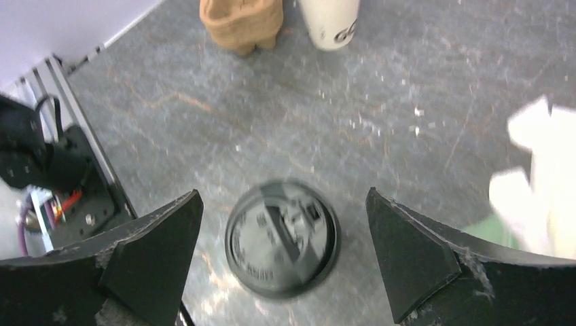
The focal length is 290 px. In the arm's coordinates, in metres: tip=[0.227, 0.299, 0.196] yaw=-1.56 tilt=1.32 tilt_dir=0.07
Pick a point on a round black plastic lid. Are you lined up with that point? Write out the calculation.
Round black plastic lid: at (282, 227)
Where the gripper would land if lowered vertically: (307, 225)
Error right in the picture ≈ -0.018 m
Error up in the picture ≈ 0.000 m
Picture right, in the arm's axes = (cos(yaw), sin(yaw)) = (cos(-1.56), sin(-1.56)) = (0.011, -1.000)
Picture up, in the arm's axes = (-sin(yaw), cos(yaw)) = (1.000, 0.011)
Move = error right * picture right + error up * picture up = -0.018 * (0.011, -1.000) + 0.000 * (1.000, 0.011) = (0.000, 0.018) m
Target = tip + move = (0.227, 0.299) + (0.000, 0.018) = (0.227, 0.317) m
Length of the move = sqrt(0.000^2 + 0.018^2) = 0.018 m
Lined up (within 0.02 m)? 0.018 < 0.02, so yes
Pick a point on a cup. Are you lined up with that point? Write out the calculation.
Cup: at (331, 15)
Where the gripper would land if lowered vertically: (307, 225)
Error right in the picture ≈ 0.029 m
Error up in the picture ≈ 0.266 m
Picture right, in the arm's axes = (cos(yaw), sin(yaw)) = (cos(-1.56), sin(-1.56)) = (0.011, -1.000)
Picture up, in the arm's axes = (-sin(yaw), cos(yaw)) = (1.000, 0.011)
Move = error right * picture right + error up * picture up = 0.029 * (0.011, -1.000) + 0.266 * (1.000, 0.011) = (0.266, -0.026) m
Target = tip + move = (0.227, 0.299) + (0.266, -0.026) = (0.493, 0.273) m
Length of the move = sqrt(0.266^2 + (-0.026)^2) = 0.267 m
Lined up (within 0.02 m)? 0.267 >= 0.02, so no
